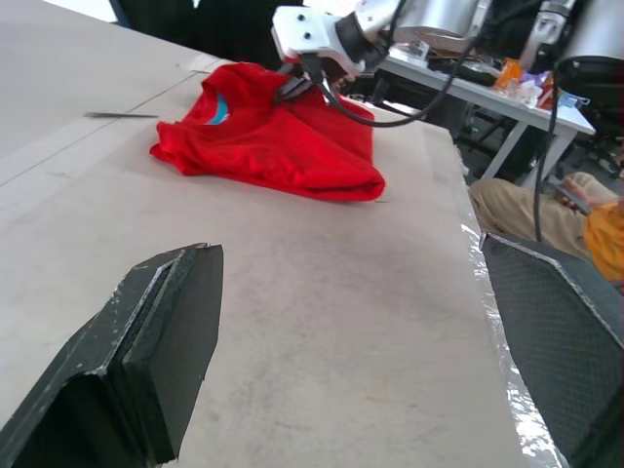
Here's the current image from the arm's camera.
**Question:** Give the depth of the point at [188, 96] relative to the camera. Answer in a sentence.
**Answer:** The z-distance from the camera to the point at [188, 96] is 47.8 cm.

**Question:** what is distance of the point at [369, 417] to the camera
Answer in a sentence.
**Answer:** The distance from the camera to the point at [369, 417] comes out to 20.0 cm.

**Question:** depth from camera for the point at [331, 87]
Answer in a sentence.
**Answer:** The distance from the camera to the point at [331, 87] is 39.5 cm.

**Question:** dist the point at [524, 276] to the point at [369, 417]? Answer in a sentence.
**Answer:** The Euclidean distance from the point at [524, 276] to the point at [369, 417] measures 14.8 cm.

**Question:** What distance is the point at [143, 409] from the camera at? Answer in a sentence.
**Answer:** The distance from the camera to the point at [143, 409] is 6.0 cm.

